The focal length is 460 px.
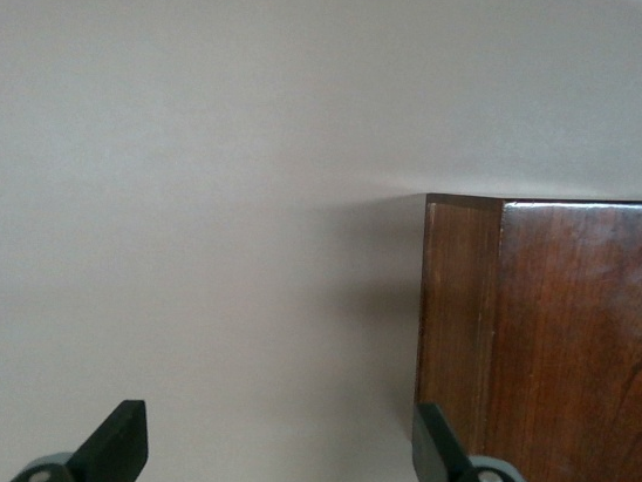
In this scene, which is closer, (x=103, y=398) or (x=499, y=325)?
(x=499, y=325)

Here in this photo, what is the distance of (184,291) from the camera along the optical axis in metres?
0.576

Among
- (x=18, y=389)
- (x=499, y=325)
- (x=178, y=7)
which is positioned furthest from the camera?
(x=18, y=389)

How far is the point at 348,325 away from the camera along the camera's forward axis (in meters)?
0.597

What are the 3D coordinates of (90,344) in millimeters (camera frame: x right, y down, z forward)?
(-300, 134, 576)

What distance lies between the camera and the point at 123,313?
574mm

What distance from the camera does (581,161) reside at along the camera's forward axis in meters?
0.592

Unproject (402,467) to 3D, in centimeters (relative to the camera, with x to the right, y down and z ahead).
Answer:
(11.4, 31.7, 62.7)

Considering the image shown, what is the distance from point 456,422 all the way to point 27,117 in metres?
0.601

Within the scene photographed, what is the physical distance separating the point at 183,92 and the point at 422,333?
426 mm

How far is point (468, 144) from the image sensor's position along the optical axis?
0.579 m

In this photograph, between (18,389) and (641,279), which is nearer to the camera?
(641,279)

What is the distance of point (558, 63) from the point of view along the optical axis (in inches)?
22.63

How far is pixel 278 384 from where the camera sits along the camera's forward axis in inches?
23.61

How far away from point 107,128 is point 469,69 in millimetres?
449

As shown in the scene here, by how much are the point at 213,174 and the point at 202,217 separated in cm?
5.6

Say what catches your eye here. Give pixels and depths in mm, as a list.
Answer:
- box (550, 345): 391 mm

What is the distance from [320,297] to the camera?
590 mm
